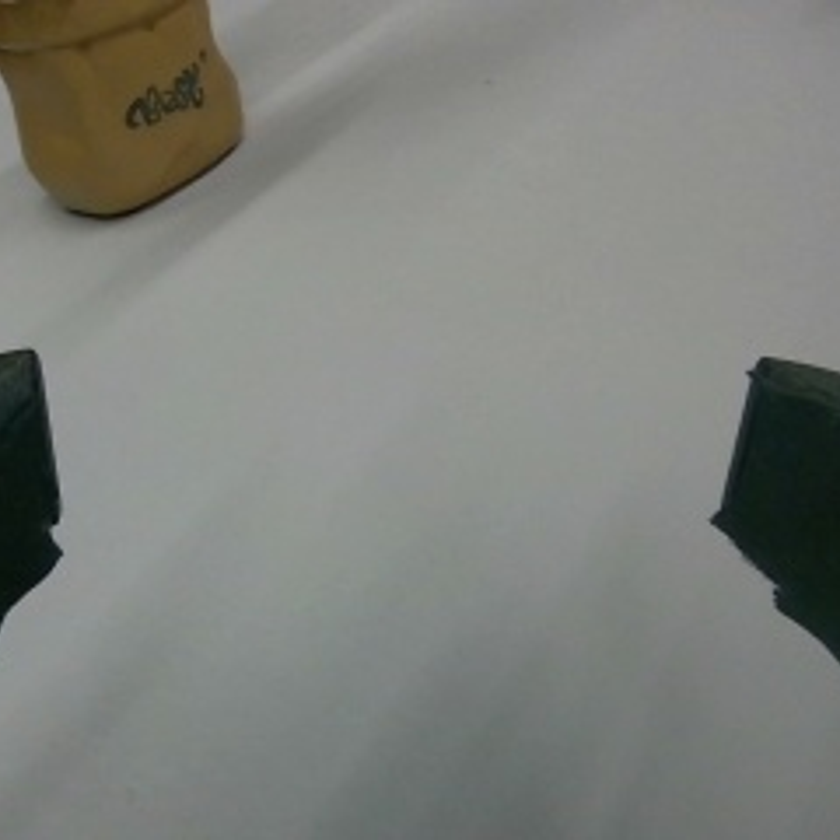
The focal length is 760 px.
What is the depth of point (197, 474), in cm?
18.3
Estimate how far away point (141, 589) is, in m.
0.163
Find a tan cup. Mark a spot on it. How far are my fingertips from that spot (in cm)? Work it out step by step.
Where the fingertips would meet: pixel (404, 433), depth ≈ 11.2 cm
Tan cup: pixel (117, 75), depth ≈ 24.5 cm
Forward = object depth - fingertip depth = 24.5 - 11.2 = 13.3 cm
Right of the fingertips ≈ -8.1 cm
Down from the fingertips ≈ -11.4 cm
Straight-line distance = √(forward² + right² + down²) = √(13.3² + (-8.1)² + (-11.4)²) = 19.3 cm
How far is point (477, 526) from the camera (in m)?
0.158
